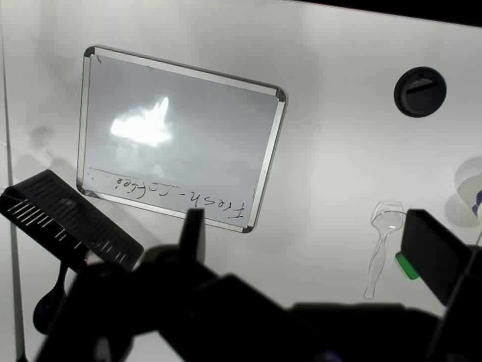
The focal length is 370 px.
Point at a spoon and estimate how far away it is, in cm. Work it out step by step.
Pixel: (48, 304)
Opposite edges: (37, 329), (66, 265)
Size in pixels = sqrt((66 - 37)^2 + (329 - 265)^2) = 70 px
True size: about 11.7 cm
Depth = focal length * true size / size in pixels = 370 * 11.7 / 70 = 61.8 cm
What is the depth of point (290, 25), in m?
0.59
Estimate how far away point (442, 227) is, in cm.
13.8
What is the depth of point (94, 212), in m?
0.73
